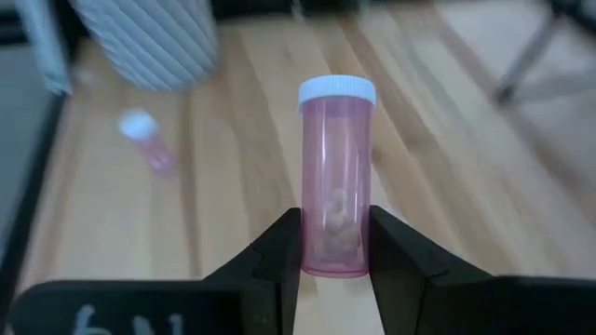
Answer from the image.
[INFO] estimated depth of the pink bottle at [338, 97] (centimeters): 9.5
[INFO] breadth of the pink bottle at [338, 97] (centimeters): 2.2
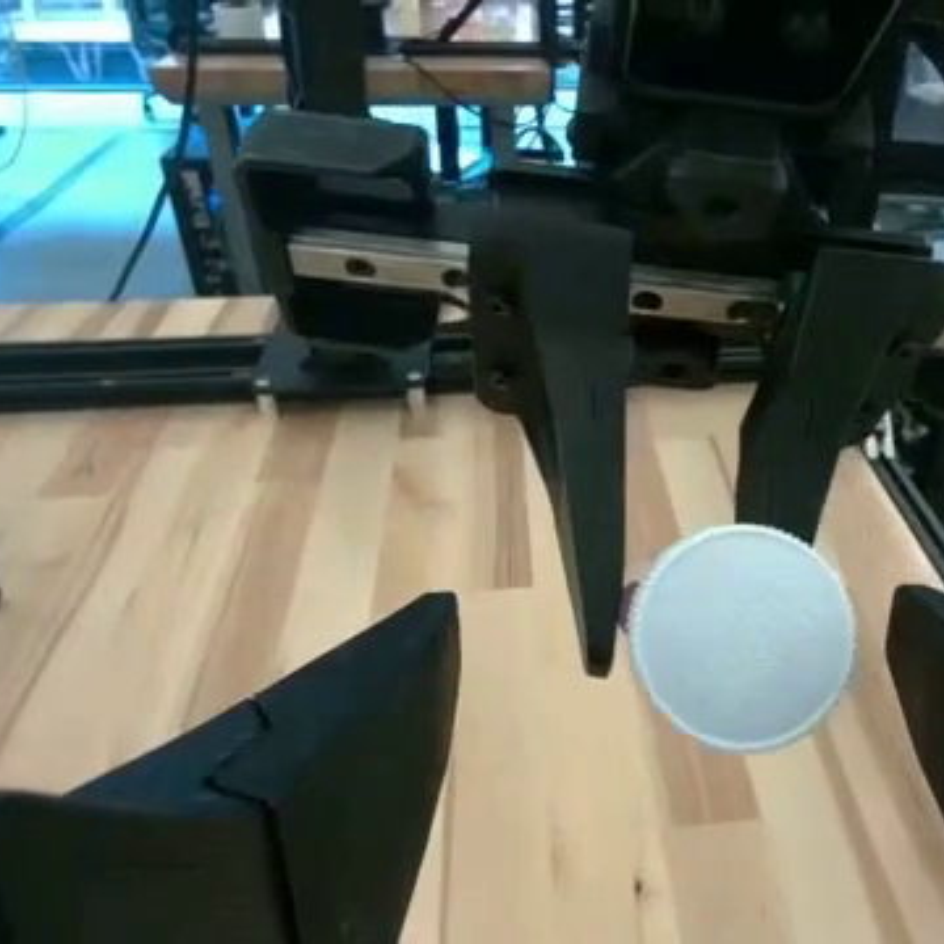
[INFO] estimated depth of the white cap at [740, 617] (centimeters): 10.3
[INFO] breadth of the white cap at [740, 617] (centimeters): 2.7
